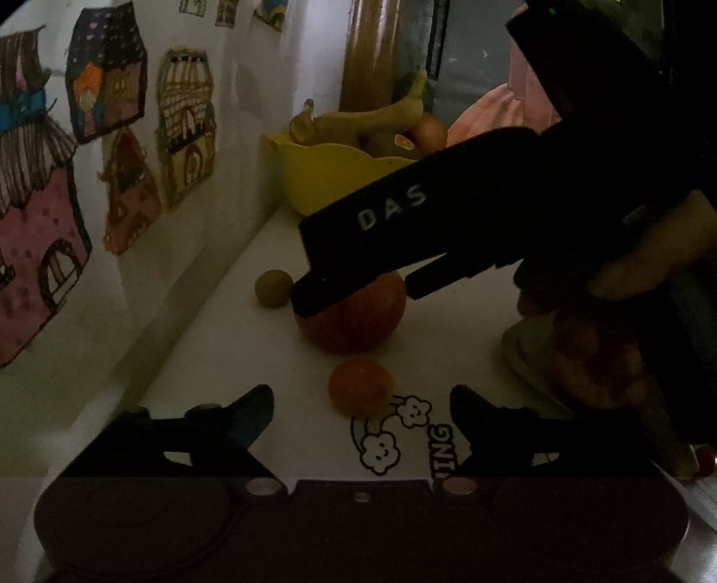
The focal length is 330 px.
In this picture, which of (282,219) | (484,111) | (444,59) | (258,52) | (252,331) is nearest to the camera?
(252,331)

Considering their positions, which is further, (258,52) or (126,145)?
(258,52)

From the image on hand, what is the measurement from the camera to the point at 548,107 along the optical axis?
56.5cm

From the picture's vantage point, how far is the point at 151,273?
0.16 meters

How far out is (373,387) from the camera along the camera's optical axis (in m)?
0.17

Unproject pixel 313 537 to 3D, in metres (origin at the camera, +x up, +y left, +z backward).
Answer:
(-0.037, 0.008, -0.045)

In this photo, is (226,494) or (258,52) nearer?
(226,494)

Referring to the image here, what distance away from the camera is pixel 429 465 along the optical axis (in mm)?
153

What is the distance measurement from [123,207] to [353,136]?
25.3 centimetres

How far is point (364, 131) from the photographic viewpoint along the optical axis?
323 millimetres

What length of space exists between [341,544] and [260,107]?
370 millimetres

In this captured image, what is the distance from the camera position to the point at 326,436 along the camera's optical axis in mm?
161

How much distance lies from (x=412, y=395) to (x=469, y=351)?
6.6 cm

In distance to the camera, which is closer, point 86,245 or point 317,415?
point 86,245

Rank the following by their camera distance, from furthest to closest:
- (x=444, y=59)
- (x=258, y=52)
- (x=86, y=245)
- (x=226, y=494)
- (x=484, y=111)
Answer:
(x=484, y=111) → (x=444, y=59) → (x=258, y=52) → (x=86, y=245) → (x=226, y=494)

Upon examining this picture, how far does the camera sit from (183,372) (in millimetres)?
177

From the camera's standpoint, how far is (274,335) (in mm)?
218

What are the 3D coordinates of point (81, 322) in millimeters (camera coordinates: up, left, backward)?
(-6, 117, -104)

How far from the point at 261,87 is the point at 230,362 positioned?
0.28m

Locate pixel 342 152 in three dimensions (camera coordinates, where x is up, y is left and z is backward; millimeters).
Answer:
(142, 17, -282)

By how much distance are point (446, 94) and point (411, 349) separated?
0.61 meters

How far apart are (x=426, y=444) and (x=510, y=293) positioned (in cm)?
20.5

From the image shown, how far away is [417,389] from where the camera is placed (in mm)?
196
